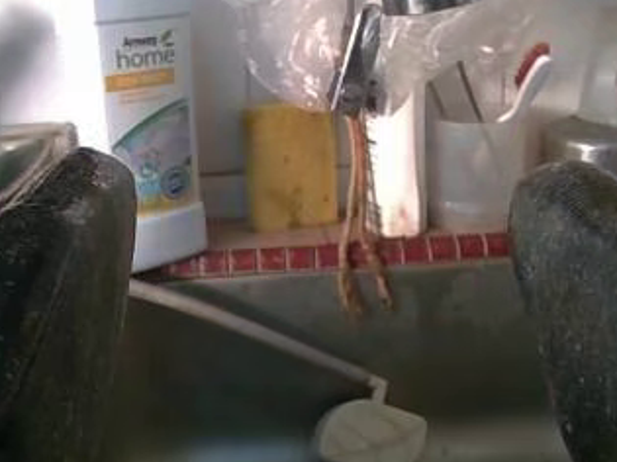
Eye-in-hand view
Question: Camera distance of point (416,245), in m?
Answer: approx. 0.556 m

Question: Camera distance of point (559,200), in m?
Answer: approx. 0.093 m

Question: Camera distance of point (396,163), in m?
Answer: approx. 0.541 m

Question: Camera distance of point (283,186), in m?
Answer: approx. 0.570 m

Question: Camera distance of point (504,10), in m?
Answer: approx. 0.478 m

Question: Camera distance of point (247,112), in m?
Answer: approx. 0.556 m

